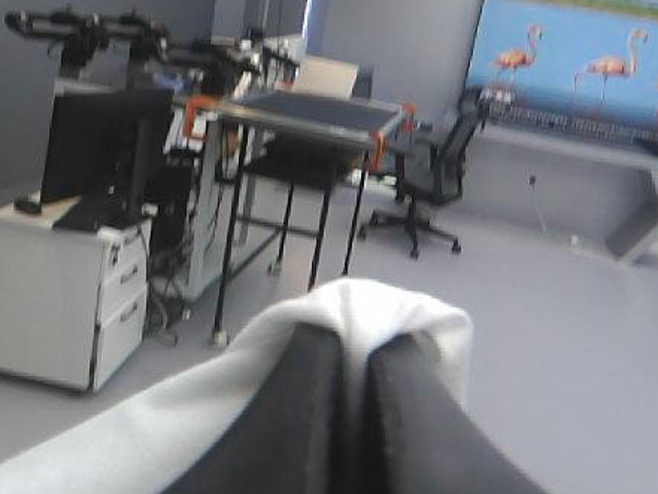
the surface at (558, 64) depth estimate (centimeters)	347.5
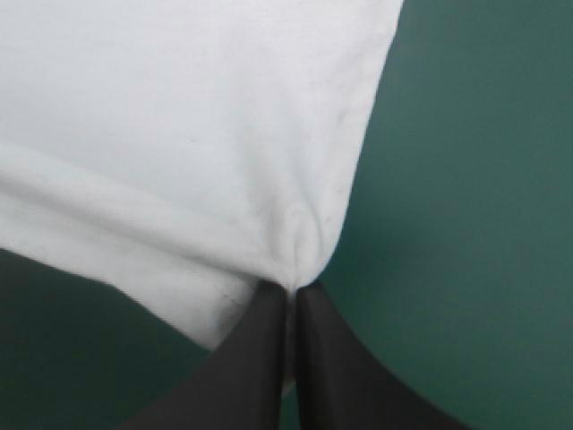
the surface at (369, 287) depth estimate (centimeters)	21.5
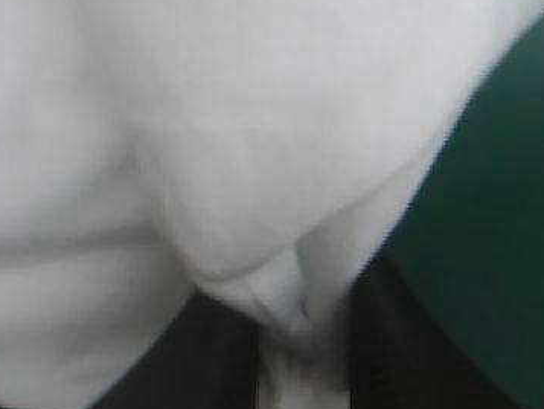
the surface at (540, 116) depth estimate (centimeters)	10.2
